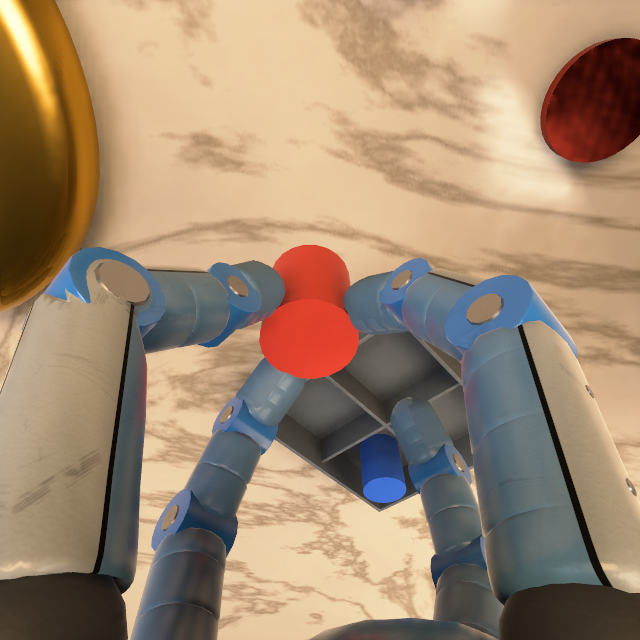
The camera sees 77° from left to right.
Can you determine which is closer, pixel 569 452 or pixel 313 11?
pixel 569 452

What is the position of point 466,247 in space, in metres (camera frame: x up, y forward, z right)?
(0.043, 0.237, 0.086)

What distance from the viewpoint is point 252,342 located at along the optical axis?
278mm

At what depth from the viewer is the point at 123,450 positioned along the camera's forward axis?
53 mm

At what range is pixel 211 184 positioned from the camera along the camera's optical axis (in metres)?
0.219

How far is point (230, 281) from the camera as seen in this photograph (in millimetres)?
100

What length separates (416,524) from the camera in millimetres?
402

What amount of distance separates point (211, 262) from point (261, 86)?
100 mm

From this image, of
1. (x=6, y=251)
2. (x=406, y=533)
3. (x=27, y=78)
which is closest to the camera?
(x=27, y=78)

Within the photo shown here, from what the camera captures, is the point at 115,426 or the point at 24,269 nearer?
the point at 115,426

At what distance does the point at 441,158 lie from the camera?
210 millimetres

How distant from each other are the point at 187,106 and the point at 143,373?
0.589 feet

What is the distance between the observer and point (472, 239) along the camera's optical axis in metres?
0.234

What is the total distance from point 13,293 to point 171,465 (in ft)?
0.639

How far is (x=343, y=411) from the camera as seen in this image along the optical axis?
1.018 ft

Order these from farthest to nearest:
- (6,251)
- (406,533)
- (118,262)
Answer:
1. (406,533)
2. (6,251)
3. (118,262)

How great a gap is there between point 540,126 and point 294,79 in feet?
0.407

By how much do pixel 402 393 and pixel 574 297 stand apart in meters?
0.128

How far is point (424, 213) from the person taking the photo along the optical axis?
0.226 metres

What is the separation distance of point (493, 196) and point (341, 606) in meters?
0.523

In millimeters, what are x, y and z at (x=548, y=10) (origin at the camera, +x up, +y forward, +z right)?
(135, 175, 100)

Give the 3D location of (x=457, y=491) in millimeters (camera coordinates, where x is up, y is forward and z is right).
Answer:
(-56, 132, 45)
